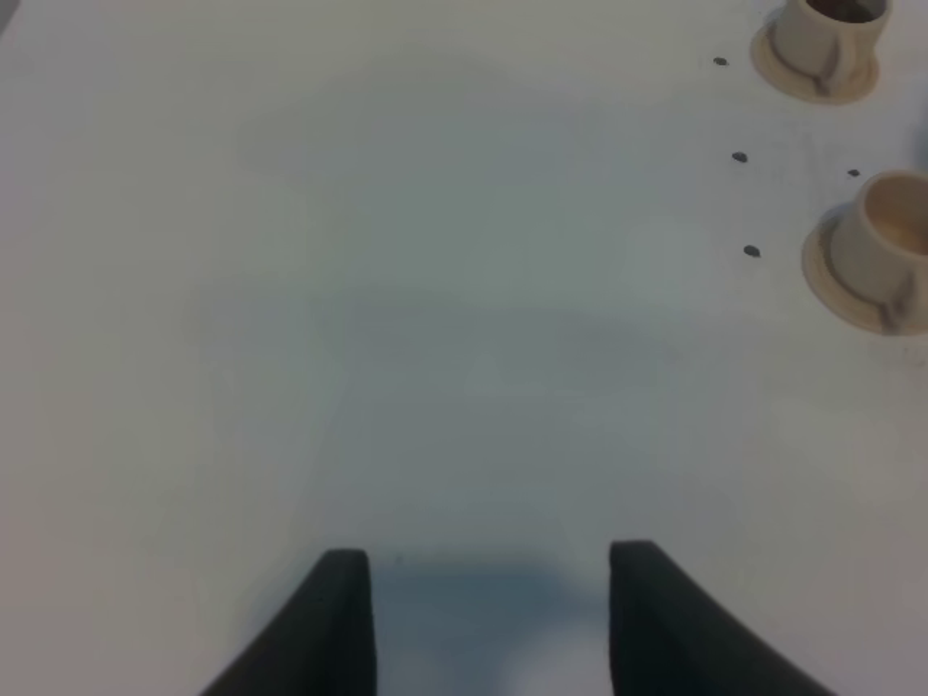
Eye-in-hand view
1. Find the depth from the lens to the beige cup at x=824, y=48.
About 18.0 inches.
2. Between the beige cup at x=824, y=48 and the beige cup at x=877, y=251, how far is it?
About 5.4 inches.
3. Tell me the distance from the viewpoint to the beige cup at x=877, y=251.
About 15.1 inches.
